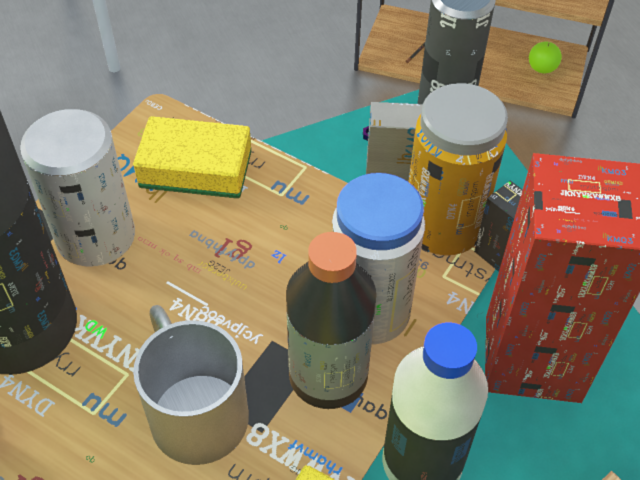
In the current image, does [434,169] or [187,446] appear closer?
[187,446]

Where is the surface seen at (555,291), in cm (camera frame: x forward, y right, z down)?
(56.9, 14.7, 3.2)

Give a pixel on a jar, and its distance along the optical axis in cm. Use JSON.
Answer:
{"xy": [457, 163], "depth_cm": 66.0}

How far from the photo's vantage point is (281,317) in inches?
28.33

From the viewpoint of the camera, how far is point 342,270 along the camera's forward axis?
558 millimetres

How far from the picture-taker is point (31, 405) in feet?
2.206

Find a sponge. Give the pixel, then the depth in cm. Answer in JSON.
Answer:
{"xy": [193, 157], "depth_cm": 77.7}

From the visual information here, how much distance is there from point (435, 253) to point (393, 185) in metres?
0.144

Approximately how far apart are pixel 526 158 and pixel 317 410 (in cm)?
146.4

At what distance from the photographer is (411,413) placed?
1.796 feet

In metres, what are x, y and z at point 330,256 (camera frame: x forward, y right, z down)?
(0.562, 0.006, 0.010)

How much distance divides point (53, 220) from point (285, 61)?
1570 mm

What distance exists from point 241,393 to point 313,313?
8.2 centimetres

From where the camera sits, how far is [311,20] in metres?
2.301

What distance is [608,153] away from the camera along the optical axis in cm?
203.8

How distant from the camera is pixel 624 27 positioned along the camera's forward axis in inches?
90.35

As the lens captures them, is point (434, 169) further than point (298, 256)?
No

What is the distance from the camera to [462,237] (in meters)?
0.733

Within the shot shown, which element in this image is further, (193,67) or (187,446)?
(193,67)
